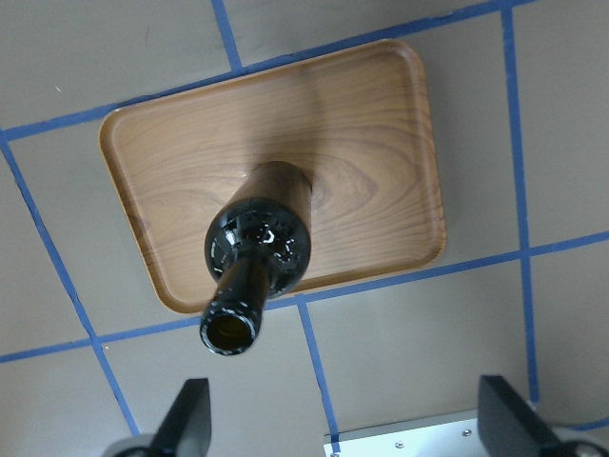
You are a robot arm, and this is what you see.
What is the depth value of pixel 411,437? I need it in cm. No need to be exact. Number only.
54
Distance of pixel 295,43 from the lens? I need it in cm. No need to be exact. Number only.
40
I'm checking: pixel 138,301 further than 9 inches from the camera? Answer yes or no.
yes
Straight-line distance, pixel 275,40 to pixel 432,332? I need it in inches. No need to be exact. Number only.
14
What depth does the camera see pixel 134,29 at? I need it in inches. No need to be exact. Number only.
16
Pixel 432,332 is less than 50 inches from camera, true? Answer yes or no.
yes
